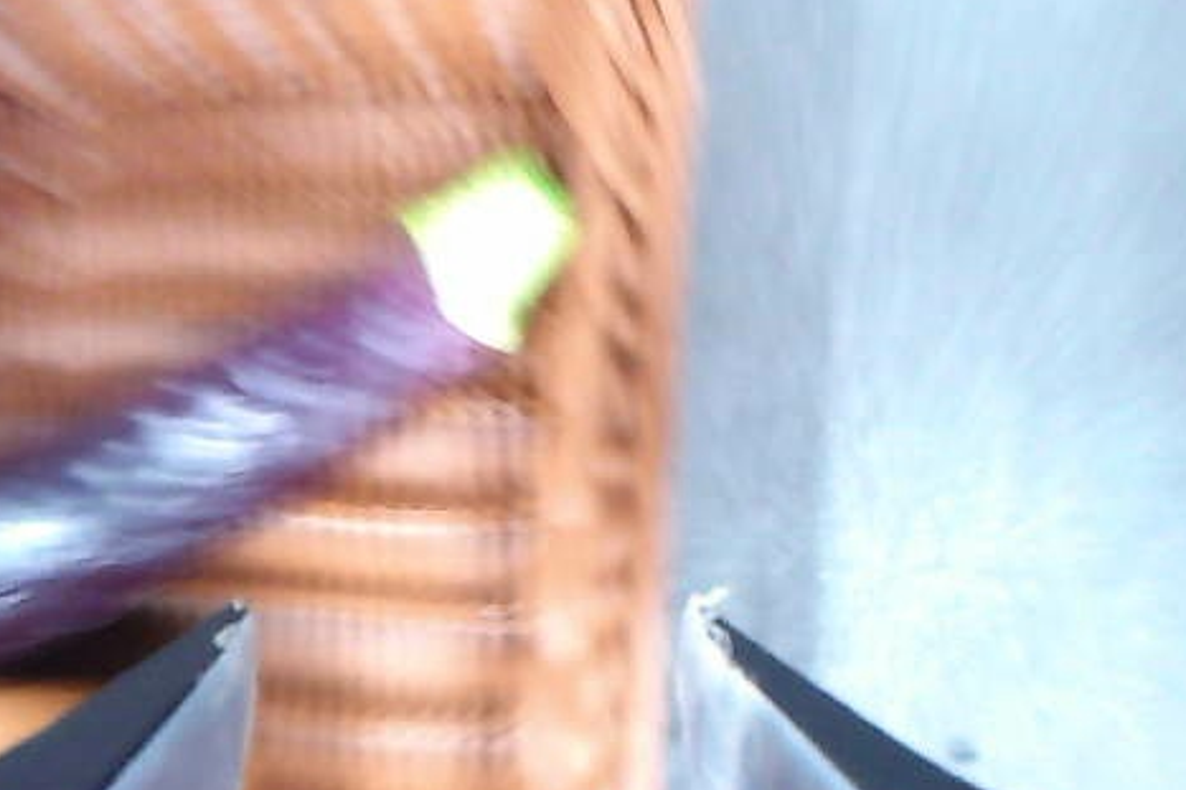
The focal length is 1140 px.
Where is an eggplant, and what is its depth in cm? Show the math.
Location: (166, 468)
Opposite edges: (165, 379), (248, 518)
Size in pixels = sqrt((248 - 165)^2 + (518 - 379)^2) = 162 px
Real size: about 3.1 cm
Depth = focal length * real size / size in pixels = 1140 * 3.1 / 162 = 21.8 cm
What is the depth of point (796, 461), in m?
0.221
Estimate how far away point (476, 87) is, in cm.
23.7
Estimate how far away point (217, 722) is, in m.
0.112
